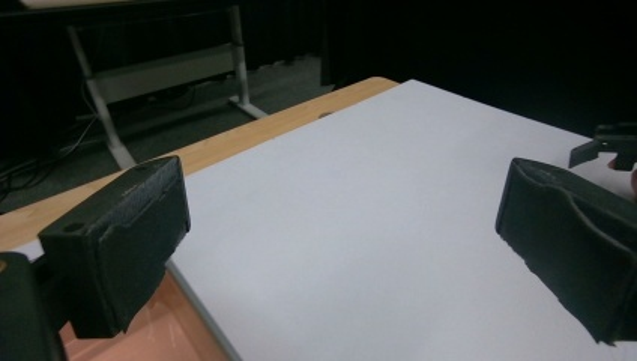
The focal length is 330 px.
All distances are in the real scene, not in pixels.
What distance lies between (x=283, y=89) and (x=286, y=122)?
6.017ft

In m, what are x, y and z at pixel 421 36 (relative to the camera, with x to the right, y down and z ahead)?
(0.371, -0.519, 1.172)

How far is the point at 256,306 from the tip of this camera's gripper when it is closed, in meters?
0.23

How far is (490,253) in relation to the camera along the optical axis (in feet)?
1.17

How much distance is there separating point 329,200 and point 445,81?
2.988 feet

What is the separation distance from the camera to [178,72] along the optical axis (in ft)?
5.71

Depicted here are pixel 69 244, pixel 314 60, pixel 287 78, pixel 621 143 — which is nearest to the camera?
pixel 69 244

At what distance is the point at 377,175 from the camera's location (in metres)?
0.46

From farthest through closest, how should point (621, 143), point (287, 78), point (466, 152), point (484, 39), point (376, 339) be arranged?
point (287, 78)
point (484, 39)
point (466, 152)
point (621, 143)
point (376, 339)

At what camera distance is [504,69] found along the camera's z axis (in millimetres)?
939

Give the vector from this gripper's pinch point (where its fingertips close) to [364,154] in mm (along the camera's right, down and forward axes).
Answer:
(61, -43, 394)

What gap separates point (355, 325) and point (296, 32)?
2.75 metres

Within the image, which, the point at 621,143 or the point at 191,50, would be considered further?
the point at 191,50

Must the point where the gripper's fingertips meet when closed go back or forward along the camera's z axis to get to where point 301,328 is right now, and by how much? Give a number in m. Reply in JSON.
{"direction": "forward", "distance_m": 0.168}

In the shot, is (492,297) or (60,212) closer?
(492,297)

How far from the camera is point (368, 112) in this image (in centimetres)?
62.4

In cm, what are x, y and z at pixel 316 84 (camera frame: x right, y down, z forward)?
(-1.9, -71.6, 243.9)

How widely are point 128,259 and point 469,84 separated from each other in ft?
3.81

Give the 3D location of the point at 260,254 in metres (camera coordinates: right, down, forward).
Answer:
(-0.061, 0.078, 0.342)

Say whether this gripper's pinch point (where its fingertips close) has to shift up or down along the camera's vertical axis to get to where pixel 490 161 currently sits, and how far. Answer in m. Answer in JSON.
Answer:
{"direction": "up", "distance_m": 0.031}

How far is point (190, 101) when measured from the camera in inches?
86.07

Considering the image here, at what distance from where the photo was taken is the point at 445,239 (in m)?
0.37

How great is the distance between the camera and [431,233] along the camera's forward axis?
376 millimetres

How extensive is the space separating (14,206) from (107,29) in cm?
98.2

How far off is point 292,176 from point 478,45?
0.85m

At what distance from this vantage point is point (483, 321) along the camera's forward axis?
0.29m

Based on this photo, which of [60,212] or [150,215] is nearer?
[150,215]
